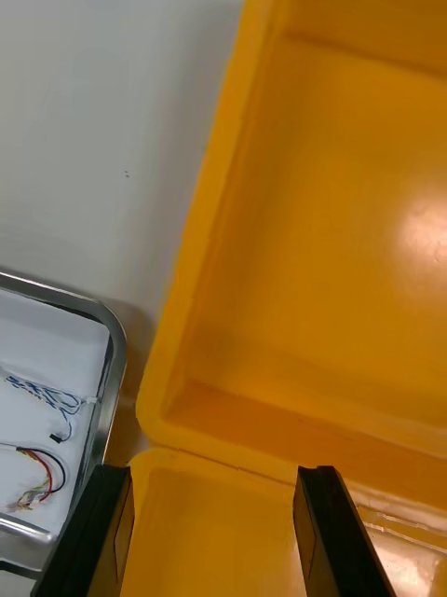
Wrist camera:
How far back from the lens is pixel (407, 137)? [cm] No need to be exact. 26 centimetres
I need to know: is pixel (193, 465) nearer the camera than pixel (171, 253) is? Yes
In the actual world, pixel (171, 253) is how far from pixel (83, 444)? [cm] No need to be exact. 19 centimetres
Of pixel (206, 215) and pixel (283, 420), is the latter farther from the camera? Yes
In this picture, how far from the camera is pixel (83, 444)? [cm] No need to be exact. 32 centimetres
Determine whether pixel (385, 393) is located at a distance greater than 20 centimetres from the camera. Yes
how far apart pixel (206, 215) and pixel (283, 420)
[cm] No need to be exact. 17 centimetres
